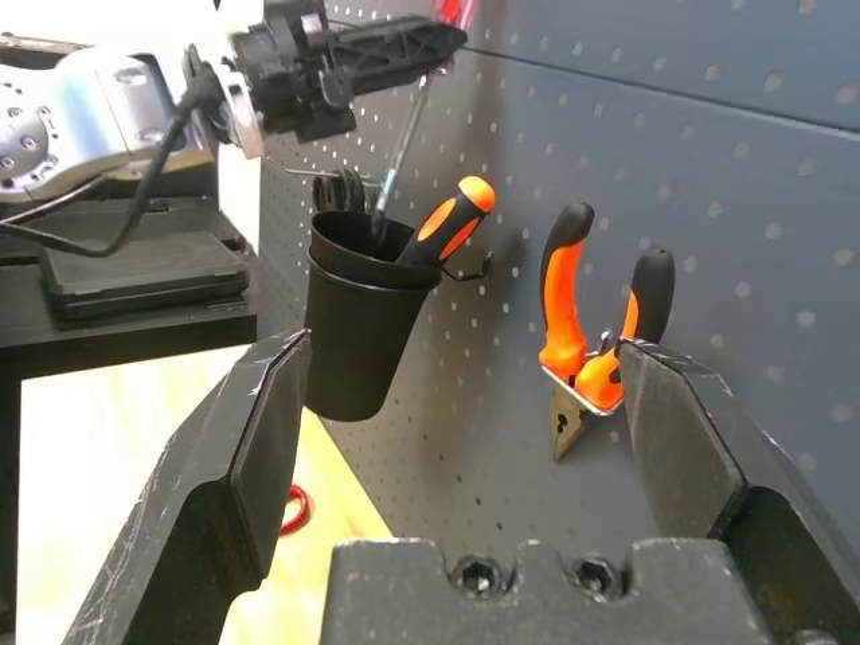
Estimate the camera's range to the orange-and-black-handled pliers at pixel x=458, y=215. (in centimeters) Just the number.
28.4
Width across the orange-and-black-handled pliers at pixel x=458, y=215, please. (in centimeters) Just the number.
2.3
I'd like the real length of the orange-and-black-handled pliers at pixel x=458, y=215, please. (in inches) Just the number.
2.3
